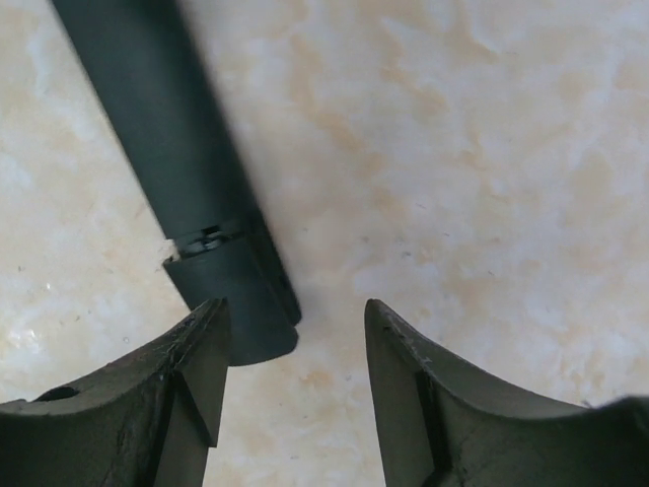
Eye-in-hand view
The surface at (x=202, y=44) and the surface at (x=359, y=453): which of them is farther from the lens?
the surface at (x=359, y=453)

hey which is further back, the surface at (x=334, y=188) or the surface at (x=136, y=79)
the surface at (x=334, y=188)

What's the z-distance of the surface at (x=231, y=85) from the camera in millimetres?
160 mm

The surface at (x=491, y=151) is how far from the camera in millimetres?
177 mm

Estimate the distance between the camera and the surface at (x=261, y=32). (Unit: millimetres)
155 mm

